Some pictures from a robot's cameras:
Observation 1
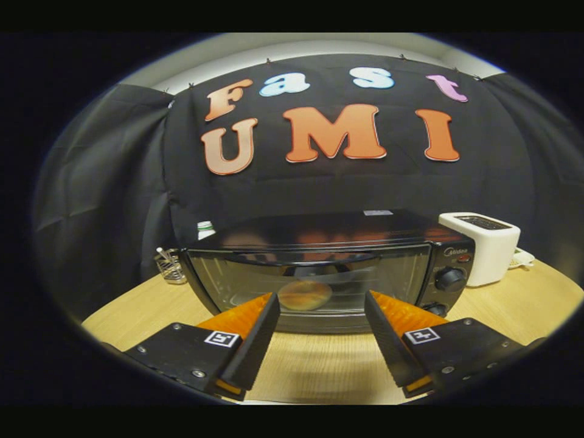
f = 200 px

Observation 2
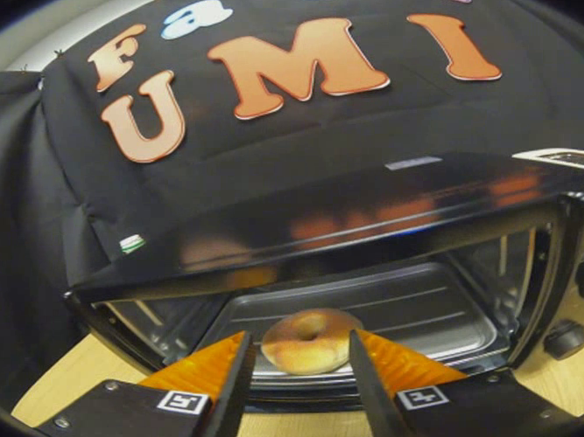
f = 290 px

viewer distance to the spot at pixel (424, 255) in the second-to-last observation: 160 mm
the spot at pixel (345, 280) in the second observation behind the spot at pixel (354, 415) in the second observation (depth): 104 mm
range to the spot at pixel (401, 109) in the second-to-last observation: 581 mm
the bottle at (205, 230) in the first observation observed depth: 504 mm
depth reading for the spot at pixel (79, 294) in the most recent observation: 149 mm
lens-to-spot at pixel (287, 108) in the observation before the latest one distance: 718 mm
